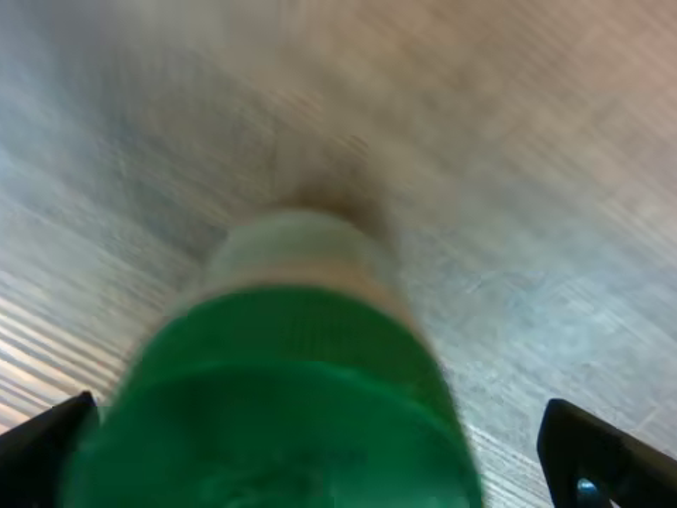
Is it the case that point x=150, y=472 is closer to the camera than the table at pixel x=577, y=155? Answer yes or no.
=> yes
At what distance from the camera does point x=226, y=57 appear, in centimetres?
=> Roughly 12.4 cm from the viewpoint.
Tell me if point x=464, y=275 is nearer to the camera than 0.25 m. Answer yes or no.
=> yes
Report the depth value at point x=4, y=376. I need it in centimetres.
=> The depth is 15.5 cm.
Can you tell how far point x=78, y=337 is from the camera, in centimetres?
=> The depth is 15.1 cm.
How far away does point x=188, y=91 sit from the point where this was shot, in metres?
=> Its depth is about 0.127 m.
